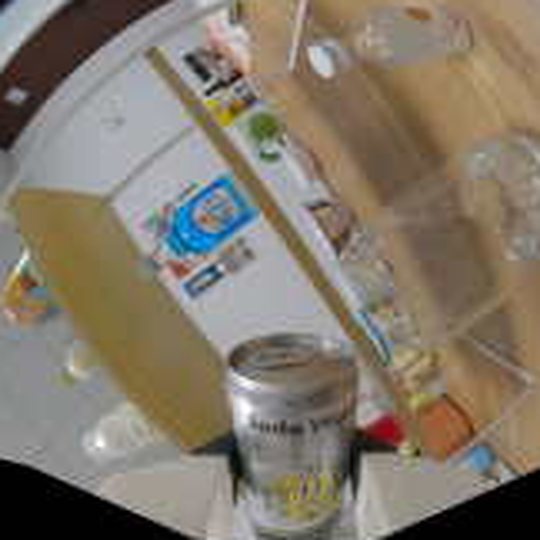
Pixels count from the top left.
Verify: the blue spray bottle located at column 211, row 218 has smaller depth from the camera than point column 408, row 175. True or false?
true
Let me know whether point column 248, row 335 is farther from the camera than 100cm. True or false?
true
